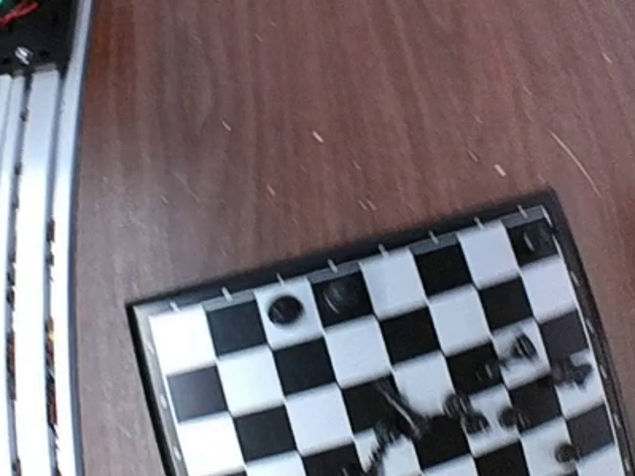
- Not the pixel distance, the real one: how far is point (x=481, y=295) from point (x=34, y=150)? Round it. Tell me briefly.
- distance from point (x=481, y=295) to point (x=34, y=150) is roughly 31 centimeters
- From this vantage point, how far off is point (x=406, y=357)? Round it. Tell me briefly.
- The estimated depth of point (x=406, y=357) from the camera is 30 centimeters.
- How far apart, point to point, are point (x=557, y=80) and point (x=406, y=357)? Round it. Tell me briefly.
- The distance of point (x=557, y=80) from point (x=406, y=357) is about 24 centimeters.
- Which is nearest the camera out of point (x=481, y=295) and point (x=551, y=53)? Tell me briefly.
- Between point (x=481, y=295) and point (x=551, y=53), the one closer to the camera is point (x=481, y=295).
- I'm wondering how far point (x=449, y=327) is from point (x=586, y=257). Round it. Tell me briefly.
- The distance of point (x=586, y=257) from point (x=449, y=327) is about 12 centimeters.
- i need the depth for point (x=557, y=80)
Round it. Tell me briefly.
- From where the picture was taken, point (x=557, y=80) is about 37 centimeters away.
